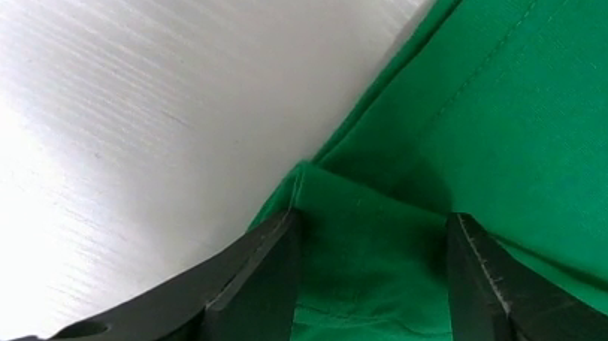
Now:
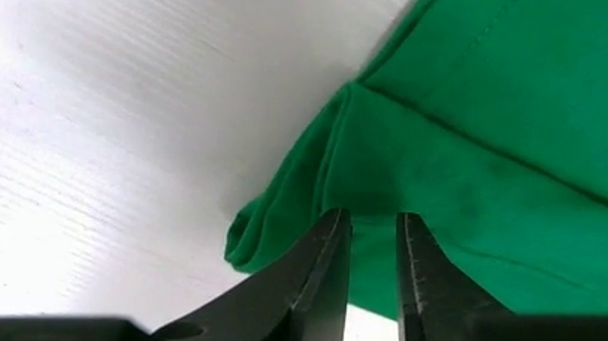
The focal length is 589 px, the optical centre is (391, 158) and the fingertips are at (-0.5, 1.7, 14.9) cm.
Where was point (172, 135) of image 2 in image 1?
[130, 202]
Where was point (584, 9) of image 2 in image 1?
[547, 81]
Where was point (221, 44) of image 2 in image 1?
[180, 113]
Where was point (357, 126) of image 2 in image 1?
[313, 197]
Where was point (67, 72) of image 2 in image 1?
[23, 140]
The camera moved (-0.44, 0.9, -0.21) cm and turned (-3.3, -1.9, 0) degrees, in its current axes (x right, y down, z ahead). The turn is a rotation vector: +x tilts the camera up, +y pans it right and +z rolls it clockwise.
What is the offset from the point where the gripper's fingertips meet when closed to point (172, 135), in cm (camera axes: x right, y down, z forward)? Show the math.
Same point in image 1: (130, 202)
Lens distortion: small
Corrected for the turn = (130, 202) rotated by (3.3, 1.9, 0) degrees = (154, 168)
Parallax in y = 168 - 135 = 33 px
Pixels from centre = 168 - 158 = 10 px
Depth = (focal length · move down - pixels from centre · move ahead) / parallax = (589 · 0.9 - 10 · (-0.21)) / 33 = (530.1 - (-2.1)) / 33 = 532.2 / 33 = 16.1 cm
Right of the camera = (x - centre x) · depth / focal length = (172 - 391) · 16.1 / 589 = -6.0 cm
Down from the camera = (y - centre y) · depth / focal length = (135 - 158) · 16.1 / 589 = -0.6 cm
Offset = (right, down, depth) - fingertips = (-6.0, -0.6, 16.1) - (-0.5, 1.7, 14.9) = (-5.5, -2.3, 1.2) cm
Between the fingers? no
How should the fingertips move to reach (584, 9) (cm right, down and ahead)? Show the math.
Same point in image 1: (547, 81)
Lens distortion: small
Corrected for the turn = (547, 81) rotated by (3.3, 1.9, 0) degrees = (570, 45)
Parallax in y = 45 - 9 = 36 px
Pixels from centre = 45 - 158 = -113 px
Depth = (focal length · move down - pixels from centre · move ahead) / parallax = (589 · 0.9 - (-113) · (-0.21)) / 36 = (530.1 - 23.73) / 36 = 506.37 / 36 = 14.1 cm
Right of the camera = (x - centre x) · depth / focal length = (584 - 391) · 14.1 / 589 = 4.6 cm
Down from the camera = (y - centre y) · depth / focal length = (9 - 158) · 14.1 / 589 = -3.6 cm
Offset = (right, down, depth) - fingertips = (4.6, -3.6, 14.1) - (-0.5, 1.7, 14.9) = (5.1, -5.3, -0.8) cm
Between the fingers? no
